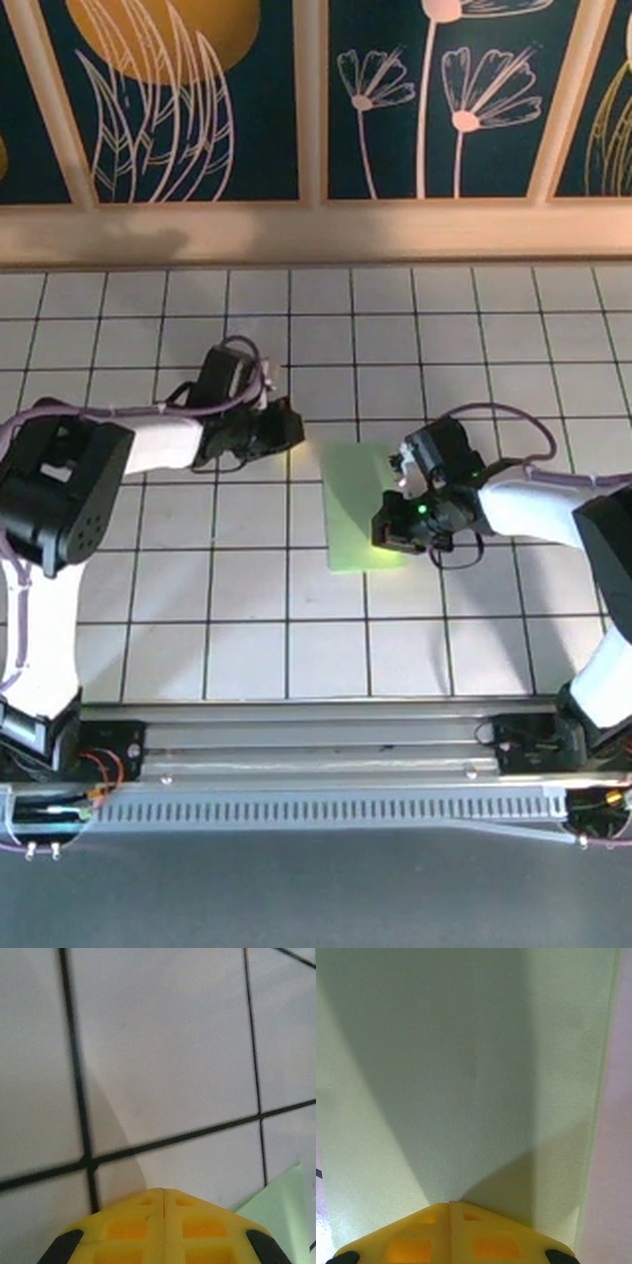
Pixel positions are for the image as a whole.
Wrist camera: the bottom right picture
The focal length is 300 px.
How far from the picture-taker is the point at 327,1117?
0.364 ft

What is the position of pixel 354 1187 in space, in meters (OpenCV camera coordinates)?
(-0.047, 0.032, 0.114)

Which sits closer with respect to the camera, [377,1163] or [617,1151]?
[617,1151]

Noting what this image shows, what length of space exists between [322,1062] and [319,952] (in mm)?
36

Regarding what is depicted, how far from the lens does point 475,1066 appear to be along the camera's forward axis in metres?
0.077

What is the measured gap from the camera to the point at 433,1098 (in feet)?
0.282

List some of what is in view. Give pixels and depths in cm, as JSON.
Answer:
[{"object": "green sheet", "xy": [451, 1068], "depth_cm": 8.1}]

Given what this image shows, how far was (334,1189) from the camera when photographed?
0.400 ft

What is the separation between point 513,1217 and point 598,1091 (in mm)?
41

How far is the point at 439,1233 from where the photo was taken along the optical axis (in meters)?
0.070

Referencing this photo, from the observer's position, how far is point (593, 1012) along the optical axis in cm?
6.3

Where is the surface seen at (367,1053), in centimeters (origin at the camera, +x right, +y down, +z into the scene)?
(-3.4, -1.7, 9.3)

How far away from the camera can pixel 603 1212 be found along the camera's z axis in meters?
0.072

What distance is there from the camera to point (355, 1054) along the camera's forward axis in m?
0.095

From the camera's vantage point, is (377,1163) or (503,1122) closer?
(503,1122)

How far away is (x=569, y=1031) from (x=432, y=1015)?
0.035 metres

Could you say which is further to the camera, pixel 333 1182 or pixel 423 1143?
pixel 333 1182

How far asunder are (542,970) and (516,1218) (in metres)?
0.062
